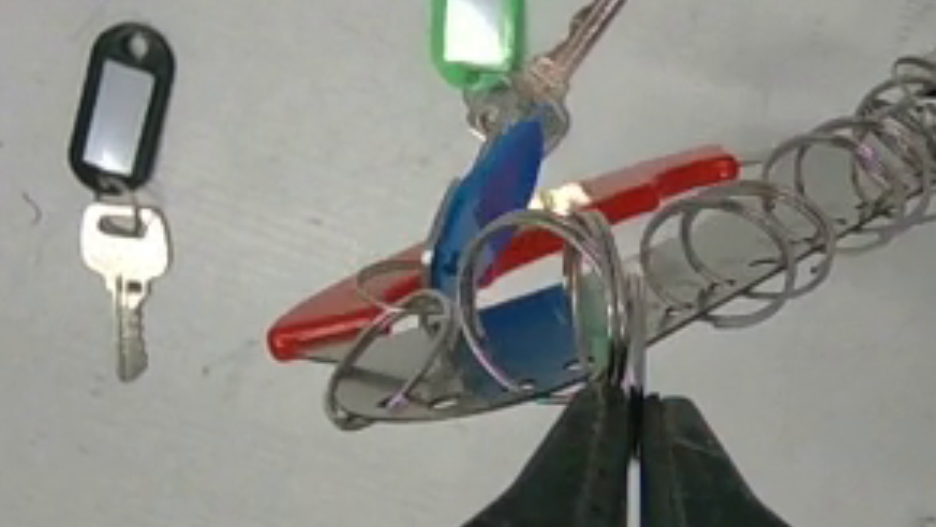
- how wide would u say the black-outlined key tag is
Measure in meters. Roughly is fine. Digits only.
= 0.02
- Determine the length of the black-outlined key tag. Measure in meters. Roughly is fine. Digits only.
= 0.05
- What's the camera's distance to the black-outlined key tag (meters)? Roughly is fine. Digits only.
= 0.34
